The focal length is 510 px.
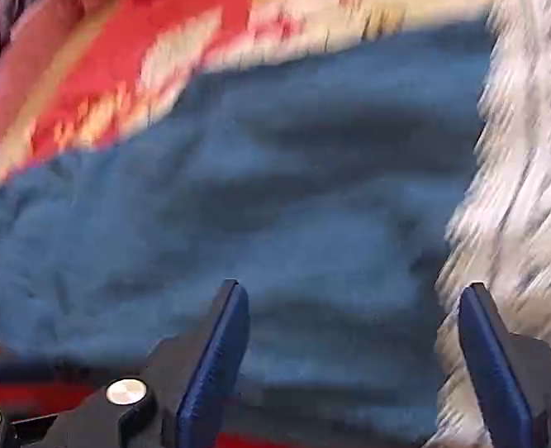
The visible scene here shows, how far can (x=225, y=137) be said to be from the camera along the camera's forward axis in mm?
273

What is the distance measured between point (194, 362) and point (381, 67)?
0.616 feet

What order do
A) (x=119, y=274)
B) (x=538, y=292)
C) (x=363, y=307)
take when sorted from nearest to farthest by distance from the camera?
1. (x=538, y=292)
2. (x=363, y=307)
3. (x=119, y=274)

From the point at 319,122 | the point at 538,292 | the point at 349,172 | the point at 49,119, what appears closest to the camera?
the point at 538,292

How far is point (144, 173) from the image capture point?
0.306 m

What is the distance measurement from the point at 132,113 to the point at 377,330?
1.216 feet

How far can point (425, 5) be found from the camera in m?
0.280

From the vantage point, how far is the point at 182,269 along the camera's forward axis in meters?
0.238

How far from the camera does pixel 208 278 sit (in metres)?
0.223

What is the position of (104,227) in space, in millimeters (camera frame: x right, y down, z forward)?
(-107, 4, 306)

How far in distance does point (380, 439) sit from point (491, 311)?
2.85 inches

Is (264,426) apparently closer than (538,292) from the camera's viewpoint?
No

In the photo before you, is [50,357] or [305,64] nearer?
[50,357]

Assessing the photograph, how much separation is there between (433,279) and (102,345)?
161mm

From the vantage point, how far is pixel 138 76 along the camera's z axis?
20.30 inches

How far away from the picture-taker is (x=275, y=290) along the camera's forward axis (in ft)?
0.622

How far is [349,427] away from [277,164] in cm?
12.9

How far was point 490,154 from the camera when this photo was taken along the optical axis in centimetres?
16.6

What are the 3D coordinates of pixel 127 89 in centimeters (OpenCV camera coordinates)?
(-16.0, -13.8, 51.3)

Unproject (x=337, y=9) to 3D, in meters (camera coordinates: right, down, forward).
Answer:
(0.042, -0.154, 0.341)

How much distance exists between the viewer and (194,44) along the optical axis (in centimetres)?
47.2

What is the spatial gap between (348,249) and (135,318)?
0.371 feet

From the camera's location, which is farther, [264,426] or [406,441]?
[264,426]
